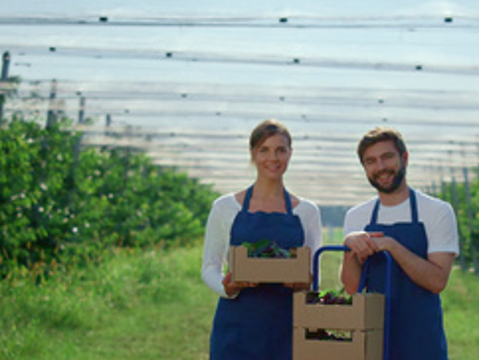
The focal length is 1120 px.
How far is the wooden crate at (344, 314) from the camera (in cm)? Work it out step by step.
Endpoints: (293, 310), (384, 313)
True size: about 38.0 cm
Apparent size = sqrt((384 - 293)^2 + (313 - 310)^2) = 91 px
Distance from the camera = focal length * true size / apparent size = 1120 * 38.0 / 91 = 467.7 cm
